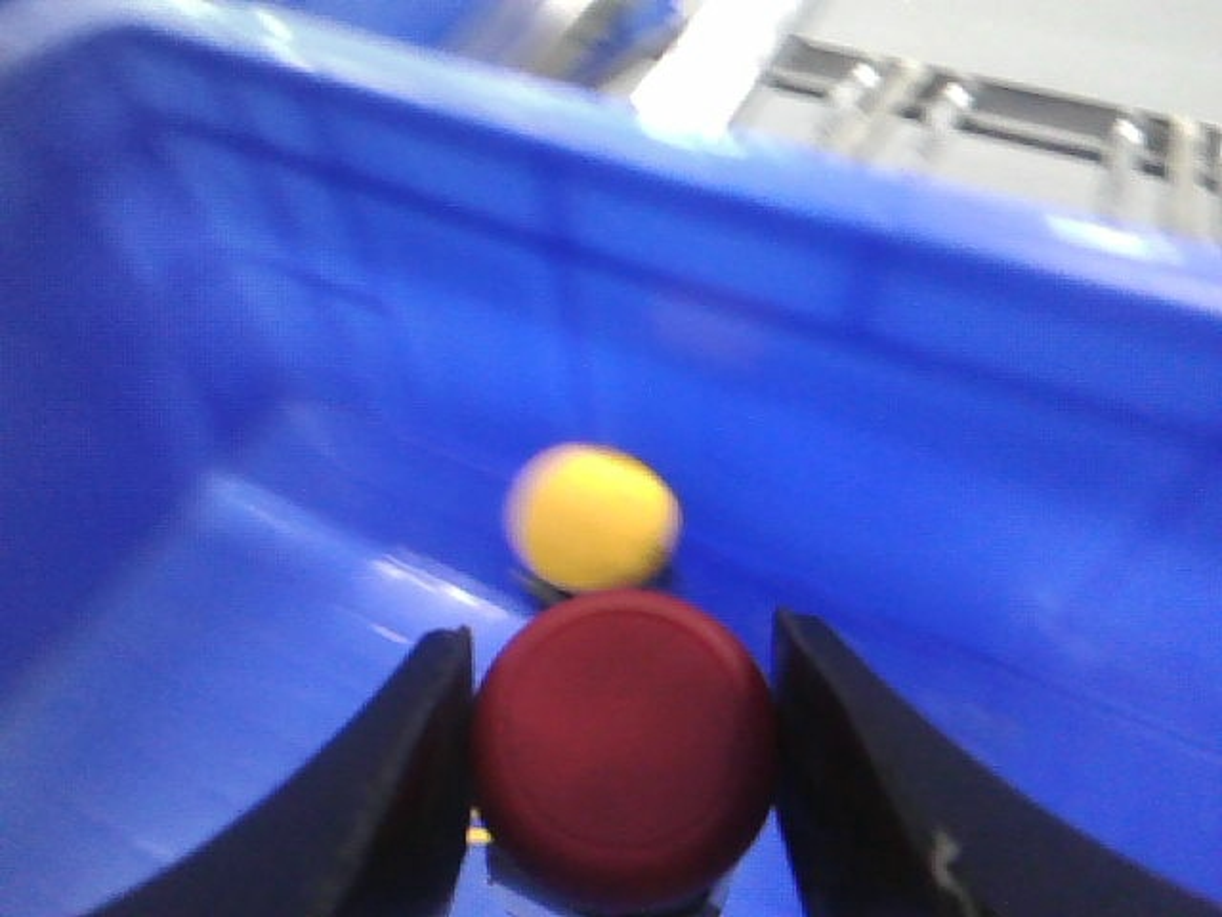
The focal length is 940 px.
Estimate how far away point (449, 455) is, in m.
0.331
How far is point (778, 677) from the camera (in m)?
0.107
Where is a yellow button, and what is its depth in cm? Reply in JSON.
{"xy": [592, 514], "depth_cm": 22.8}
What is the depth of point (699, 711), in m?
0.101
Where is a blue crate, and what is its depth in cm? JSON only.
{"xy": [325, 272], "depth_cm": 27.2}
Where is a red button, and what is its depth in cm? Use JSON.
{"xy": [625, 734], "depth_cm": 10.0}
